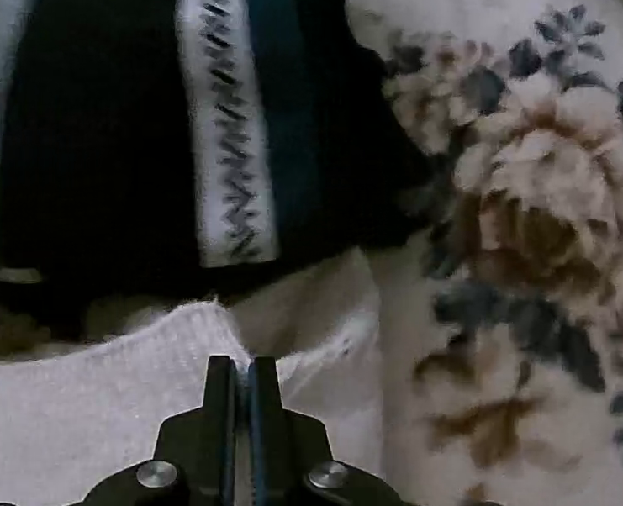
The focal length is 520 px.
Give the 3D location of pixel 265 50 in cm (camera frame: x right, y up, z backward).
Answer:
(-1.7, 8.3, -20.1)

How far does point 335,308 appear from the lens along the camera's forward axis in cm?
23.0

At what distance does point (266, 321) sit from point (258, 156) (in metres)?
0.075

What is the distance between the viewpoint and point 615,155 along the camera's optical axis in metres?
0.242

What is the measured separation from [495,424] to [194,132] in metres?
0.183

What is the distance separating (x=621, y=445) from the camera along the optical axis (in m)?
0.199

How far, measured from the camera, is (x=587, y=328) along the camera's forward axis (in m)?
0.221

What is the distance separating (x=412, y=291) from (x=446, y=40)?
0.500ft

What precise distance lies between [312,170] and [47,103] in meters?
0.115

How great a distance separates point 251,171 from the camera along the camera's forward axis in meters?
0.202

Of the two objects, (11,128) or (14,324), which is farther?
(14,324)

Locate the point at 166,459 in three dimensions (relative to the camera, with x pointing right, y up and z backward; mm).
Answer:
(-24, -36, -83)

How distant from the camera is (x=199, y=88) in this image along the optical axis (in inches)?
7.81

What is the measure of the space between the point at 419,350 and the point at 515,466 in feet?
0.237

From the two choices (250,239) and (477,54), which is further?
(477,54)

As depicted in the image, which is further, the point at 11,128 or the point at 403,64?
the point at 403,64

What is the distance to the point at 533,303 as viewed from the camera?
232 mm

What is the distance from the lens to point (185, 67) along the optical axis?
0.198 metres

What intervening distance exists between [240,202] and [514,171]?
0.145 m

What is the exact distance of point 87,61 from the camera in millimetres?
195

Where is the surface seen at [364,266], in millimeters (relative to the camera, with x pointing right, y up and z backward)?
(24, -6, -234)
